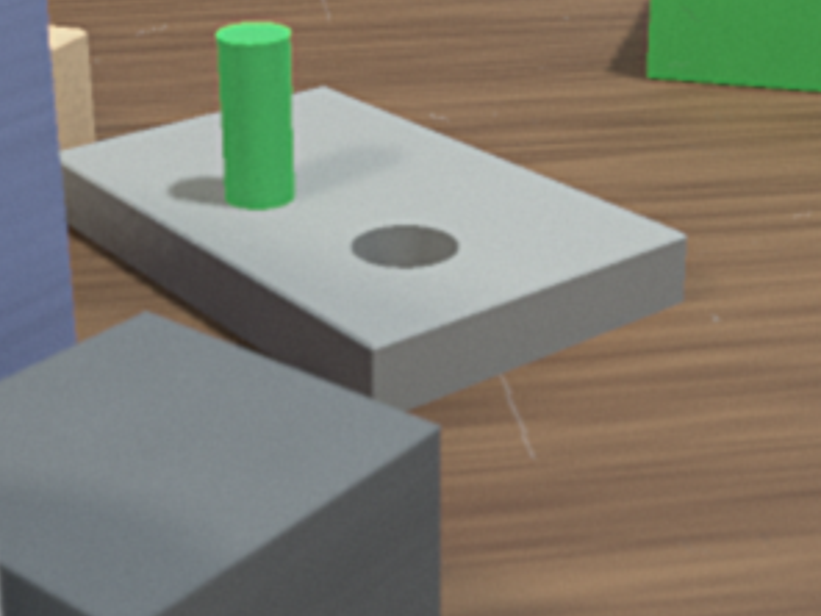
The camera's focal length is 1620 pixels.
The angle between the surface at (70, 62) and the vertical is 0°.
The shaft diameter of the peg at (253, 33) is 12 mm.
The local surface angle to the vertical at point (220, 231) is 90°.
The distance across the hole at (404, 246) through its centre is 17 mm.
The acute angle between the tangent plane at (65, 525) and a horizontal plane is 0°.
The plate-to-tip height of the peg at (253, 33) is 28 mm.
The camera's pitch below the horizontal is 26°.
